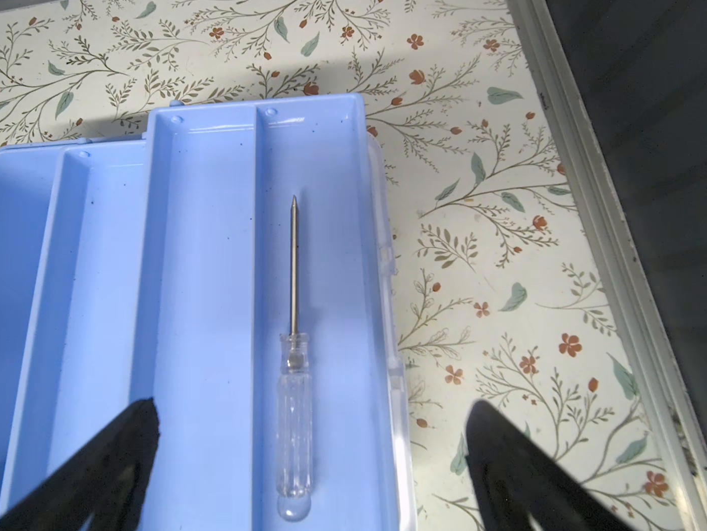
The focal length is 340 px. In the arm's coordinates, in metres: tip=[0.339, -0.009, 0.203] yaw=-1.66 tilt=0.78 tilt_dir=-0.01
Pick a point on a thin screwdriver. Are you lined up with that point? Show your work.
Thin screwdriver: at (293, 436)
Going straight down, the gripper lands at: (320, 387)
Error right in the image ≈ -0.012 m
Error up in the image ≈ -0.019 m
Image right, in the arm's axes = (cos(yaw), sin(yaw)) = (cos(-1.66), sin(-1.66)) = (-0.089, -0.996)
Image up, in the arm's axes = (-sin(yaw), cos(yaw)) = (0.996, -0.089)
Move = error right · image right + error up · image up = -0.012 · (-0.089, -0.996) + (-0.019) · (0.996, -0.089) = (-0.018, 0.014) m
Goal = tip + move = (0.339, -0.009) + (-0.018, 0.014) = (0.321, 0.005) m
Distance to move = √((-0.018)² + 0.014²) = 0.023 m
Lined up (within 0.02 m)? 0.023 ≥ 0.02, so no
